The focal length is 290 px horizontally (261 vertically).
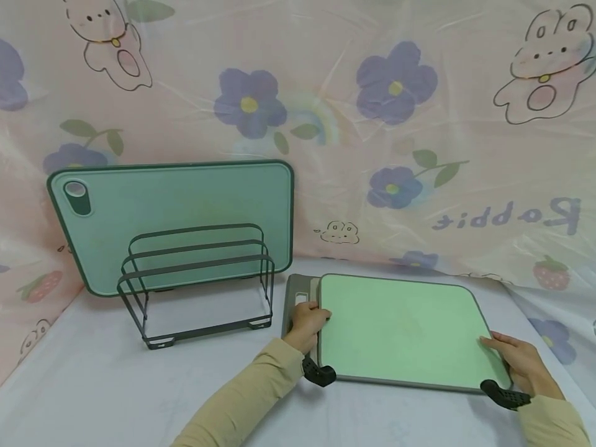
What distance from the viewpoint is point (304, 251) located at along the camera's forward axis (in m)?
0.74

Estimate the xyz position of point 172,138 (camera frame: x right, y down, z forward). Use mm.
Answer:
(-220, -165, 504)

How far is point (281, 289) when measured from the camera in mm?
677

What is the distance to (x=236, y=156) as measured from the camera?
1.724 ft

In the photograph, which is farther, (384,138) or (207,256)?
(207,256)

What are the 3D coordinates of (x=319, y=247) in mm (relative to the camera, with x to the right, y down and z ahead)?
(53, 66, 728)

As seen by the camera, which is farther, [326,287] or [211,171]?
[326,287]

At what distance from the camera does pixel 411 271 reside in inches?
30.25

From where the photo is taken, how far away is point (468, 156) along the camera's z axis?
0.51 metres

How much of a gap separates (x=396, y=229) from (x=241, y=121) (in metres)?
0.40

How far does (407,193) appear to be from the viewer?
22.25 inches

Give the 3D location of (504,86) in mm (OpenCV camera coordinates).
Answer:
(298, -220, 424)

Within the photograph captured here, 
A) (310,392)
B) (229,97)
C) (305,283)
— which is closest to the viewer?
(229,97)

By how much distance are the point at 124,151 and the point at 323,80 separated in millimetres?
393

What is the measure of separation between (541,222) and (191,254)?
2.360ft

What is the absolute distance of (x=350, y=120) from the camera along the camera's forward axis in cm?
46.5

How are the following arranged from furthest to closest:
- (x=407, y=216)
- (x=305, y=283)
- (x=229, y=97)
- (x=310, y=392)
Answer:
(x=305, y=283), (x=407, y=216), (x=310, y=392), (x=229, y=97)

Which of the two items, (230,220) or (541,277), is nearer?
(230,220)

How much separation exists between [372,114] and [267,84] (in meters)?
0.17

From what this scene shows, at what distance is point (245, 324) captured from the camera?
1.887 ft

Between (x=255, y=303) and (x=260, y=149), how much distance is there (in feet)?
1.16

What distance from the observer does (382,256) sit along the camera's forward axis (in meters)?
0.72

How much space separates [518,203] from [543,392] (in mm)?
354
